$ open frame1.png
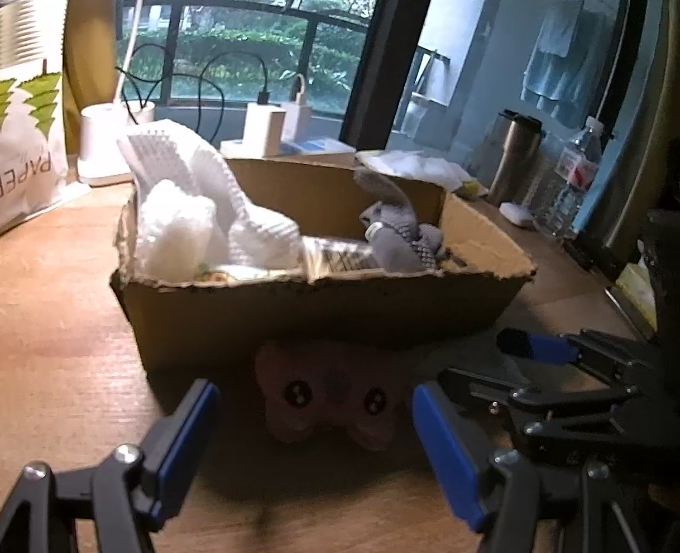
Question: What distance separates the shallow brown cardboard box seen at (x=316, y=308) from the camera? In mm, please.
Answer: 155 mm

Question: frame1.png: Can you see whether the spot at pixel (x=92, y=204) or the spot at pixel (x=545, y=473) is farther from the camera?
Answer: the spot at pixel (x=92, y=204)

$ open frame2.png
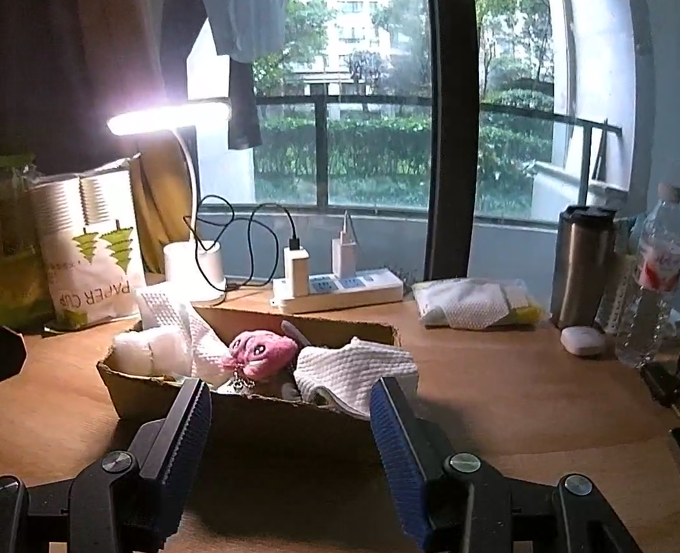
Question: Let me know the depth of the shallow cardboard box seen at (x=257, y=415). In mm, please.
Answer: 285 mm

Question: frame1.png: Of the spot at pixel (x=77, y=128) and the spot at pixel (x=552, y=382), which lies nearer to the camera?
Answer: the spot at pixel (x=552, y=382)

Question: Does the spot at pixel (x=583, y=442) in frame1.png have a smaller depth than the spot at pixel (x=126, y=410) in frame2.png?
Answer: yes

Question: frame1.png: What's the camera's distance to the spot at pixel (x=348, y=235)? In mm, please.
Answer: 293 mm

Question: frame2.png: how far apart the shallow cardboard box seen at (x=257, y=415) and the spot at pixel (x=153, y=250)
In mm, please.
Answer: 470 mm

